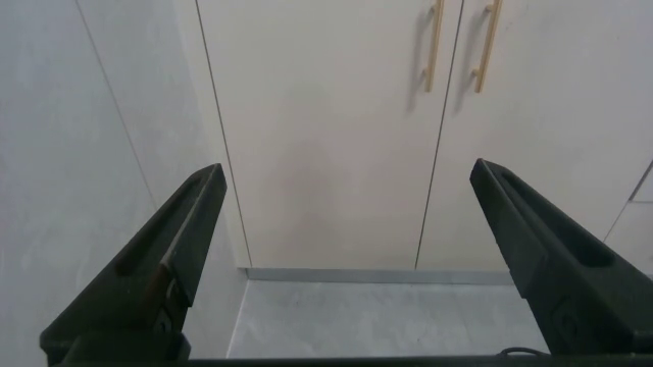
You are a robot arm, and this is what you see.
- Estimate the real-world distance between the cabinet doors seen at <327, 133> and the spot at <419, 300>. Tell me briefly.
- I'd say 51.5 cm.
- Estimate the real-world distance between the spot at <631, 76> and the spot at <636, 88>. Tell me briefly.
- I'd say 2.6 cm.
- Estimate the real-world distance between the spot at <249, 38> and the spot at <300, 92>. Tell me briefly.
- I'd say 11.5 cm.
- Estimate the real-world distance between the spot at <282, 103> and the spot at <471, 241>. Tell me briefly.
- I'd say 51.8 cm.
